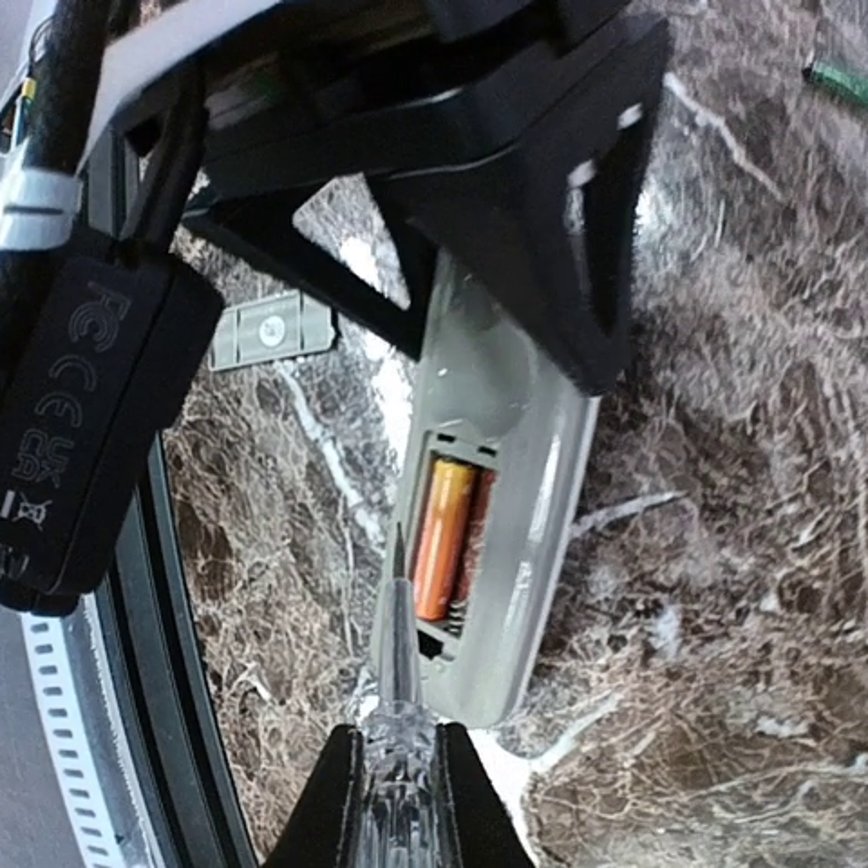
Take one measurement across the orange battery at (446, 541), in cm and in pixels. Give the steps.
Actual span ≈ 1.1 cm
Opposite edges: (420, 536), (462, 545)
Span in the image = √((462 - 420)² + (545 - 536)²) = 43 px
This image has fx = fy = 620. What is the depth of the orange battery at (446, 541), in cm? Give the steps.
Distance = focal length × actual span / span in the image = 620 × 1.1 / 43 = 15.9 cm
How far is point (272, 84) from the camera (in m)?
0.076
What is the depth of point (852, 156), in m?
0.145
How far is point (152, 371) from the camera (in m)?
0.072
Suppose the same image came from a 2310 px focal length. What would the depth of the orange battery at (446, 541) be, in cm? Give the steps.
Distance = focal length × actual span / span in the image = 2310 × 1.1 / 43 = 59.1 cm
